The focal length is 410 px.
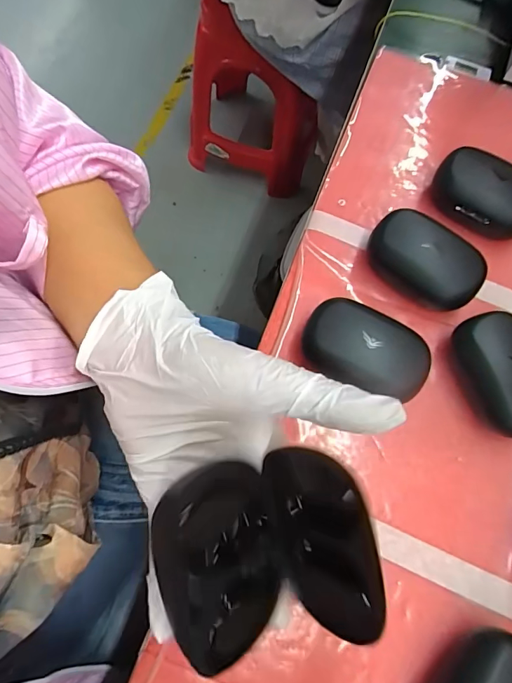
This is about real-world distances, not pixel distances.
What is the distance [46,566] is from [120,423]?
0.099 meters

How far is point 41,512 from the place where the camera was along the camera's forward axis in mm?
211

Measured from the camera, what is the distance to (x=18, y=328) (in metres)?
0.192

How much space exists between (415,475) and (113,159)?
288mm

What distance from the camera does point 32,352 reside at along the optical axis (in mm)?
195

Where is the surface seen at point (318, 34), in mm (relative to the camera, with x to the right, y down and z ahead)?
(118, -584, 783)

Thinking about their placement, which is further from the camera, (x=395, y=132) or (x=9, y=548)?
(x=395, y=132)

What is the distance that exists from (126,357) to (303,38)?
2.812 feet

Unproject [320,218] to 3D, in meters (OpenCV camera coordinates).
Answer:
(0.054, -0.103, 0.344)

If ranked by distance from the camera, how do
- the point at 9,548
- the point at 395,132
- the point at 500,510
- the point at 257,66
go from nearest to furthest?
the point at 9,548 → the point at 500,510 → the point at 395,132 → the point at 257,66

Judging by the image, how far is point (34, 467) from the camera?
0.201 m

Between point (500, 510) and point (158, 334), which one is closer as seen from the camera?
point (158, 334)

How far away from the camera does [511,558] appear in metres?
0.265

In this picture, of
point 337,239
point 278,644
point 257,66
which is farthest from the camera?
point 257,66

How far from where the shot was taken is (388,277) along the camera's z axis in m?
0.315

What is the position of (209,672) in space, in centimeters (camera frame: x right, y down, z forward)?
(-1.9, 13.6, 16.9)

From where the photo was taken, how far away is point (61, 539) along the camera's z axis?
21.8 cm

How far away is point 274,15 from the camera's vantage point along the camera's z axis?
77.6 cm

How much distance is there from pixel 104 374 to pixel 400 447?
202 millimetres

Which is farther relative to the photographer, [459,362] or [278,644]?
[459,362]

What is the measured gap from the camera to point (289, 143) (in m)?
1.101

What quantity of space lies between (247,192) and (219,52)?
38.7cm

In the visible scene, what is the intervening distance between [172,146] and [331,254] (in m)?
1.233
